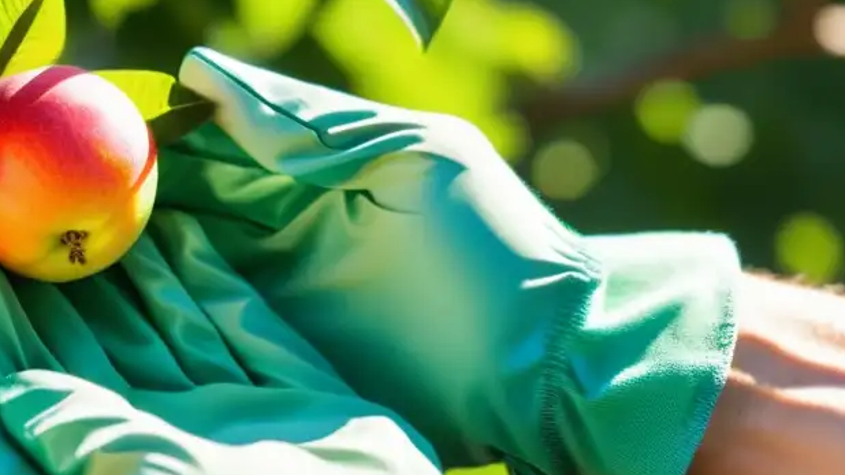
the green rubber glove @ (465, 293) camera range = 78.1 centimetres
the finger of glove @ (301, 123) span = 7.6 centimetres
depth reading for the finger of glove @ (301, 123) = 78.3 centimetres
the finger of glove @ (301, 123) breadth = 2.9 centimetres
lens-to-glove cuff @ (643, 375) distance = 76.5 centimetres
